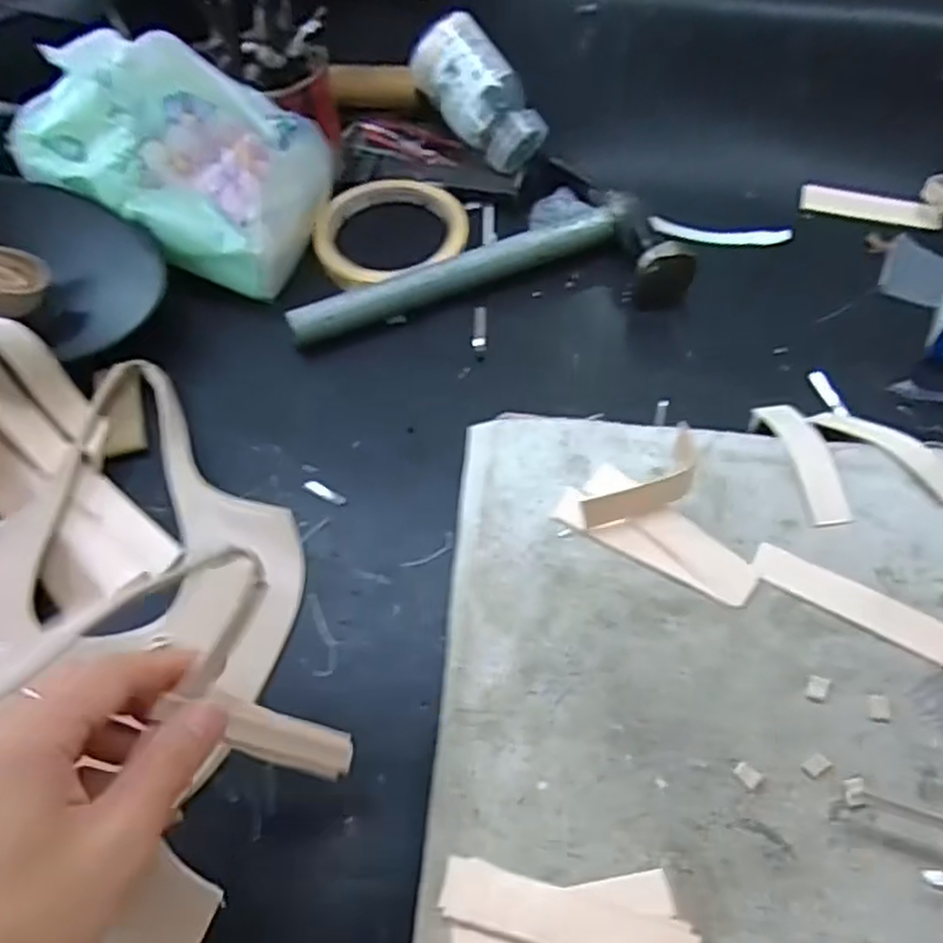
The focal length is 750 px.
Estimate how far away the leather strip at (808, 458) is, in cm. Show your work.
Endpoints: (771, 405), (842, 524)
Real span ≈ 6.9 cm
Span in pixels = √((842 − 771)² + (524 − 405)²) = 139 px
Distance from the camera = focal length × real span / span in pixels = 750 × 6.9 / 139 = 37.2 cm
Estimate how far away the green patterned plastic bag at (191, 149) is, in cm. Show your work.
Endpoints: (41, 48), (317, 211)
Real span ≈ 18.4 cm
Span in pixels = √((317 − 41)² + (211 − 48)²) = 321 px
Distance from the camera = focal length × real span / span in pixels = 750 × 18.4 / 321 = 43.0 cm
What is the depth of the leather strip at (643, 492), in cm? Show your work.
Endpoints: (583, 527), (694, 446)
Real span ≈ 6.4 cm
Span in pixels = √((694 − 583)² + (527 − 446)²) = 137 px
Distance from the camera = focal length × real span / span in pixels = 750 × 6.4 / 137 = 35.0 cm
